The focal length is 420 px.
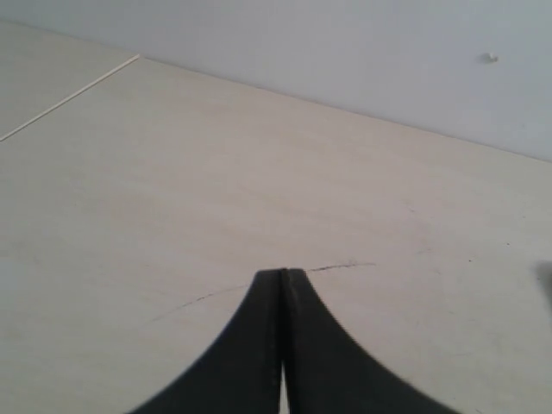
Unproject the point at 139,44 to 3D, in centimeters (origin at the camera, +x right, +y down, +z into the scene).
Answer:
(-22.1, -23.5, 70.0)

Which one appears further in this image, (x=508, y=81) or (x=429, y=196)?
(x=508, y=81)

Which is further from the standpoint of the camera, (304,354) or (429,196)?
(429,196)

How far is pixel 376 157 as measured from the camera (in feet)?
1.834

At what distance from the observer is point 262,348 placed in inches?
3.06

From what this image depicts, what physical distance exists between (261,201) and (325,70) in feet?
0.984

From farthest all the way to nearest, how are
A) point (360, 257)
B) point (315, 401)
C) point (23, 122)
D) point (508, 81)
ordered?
point (508, 81) → point (23, 122) → point (360, 257) → point (315, 401)

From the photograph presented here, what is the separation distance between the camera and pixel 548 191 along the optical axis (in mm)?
559

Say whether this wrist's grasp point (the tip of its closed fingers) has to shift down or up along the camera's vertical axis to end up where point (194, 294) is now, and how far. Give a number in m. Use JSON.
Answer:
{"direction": "down", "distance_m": 0.050}

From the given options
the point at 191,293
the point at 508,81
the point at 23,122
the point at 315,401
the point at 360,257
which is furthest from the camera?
the point at 508,81

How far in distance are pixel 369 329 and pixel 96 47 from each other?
2.040 feet

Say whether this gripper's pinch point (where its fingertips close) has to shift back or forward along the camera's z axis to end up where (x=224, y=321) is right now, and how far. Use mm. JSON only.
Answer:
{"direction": "forward", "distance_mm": 193}

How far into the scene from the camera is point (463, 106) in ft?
2.070

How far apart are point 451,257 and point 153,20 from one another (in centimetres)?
55.0

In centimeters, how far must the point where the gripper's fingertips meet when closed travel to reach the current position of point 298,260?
25.9

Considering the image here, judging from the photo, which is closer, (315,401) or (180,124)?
(315,401)

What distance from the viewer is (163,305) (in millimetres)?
315

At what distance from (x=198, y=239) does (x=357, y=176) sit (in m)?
0.222

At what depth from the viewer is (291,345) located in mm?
84

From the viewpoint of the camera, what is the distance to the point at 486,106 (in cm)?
62.3

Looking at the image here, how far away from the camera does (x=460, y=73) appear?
1.987 ft

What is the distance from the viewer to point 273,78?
2.219 ft

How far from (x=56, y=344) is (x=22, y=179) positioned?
0.191m

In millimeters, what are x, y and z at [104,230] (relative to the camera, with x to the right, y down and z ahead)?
(-145, 37, 366)

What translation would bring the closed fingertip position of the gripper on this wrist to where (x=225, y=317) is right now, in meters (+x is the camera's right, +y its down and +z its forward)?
(-0.038, 0.064, 0.195)

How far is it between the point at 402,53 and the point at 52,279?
20.53 inches

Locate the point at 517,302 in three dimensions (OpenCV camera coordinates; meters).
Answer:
(0.216, 0.101, 0.380)
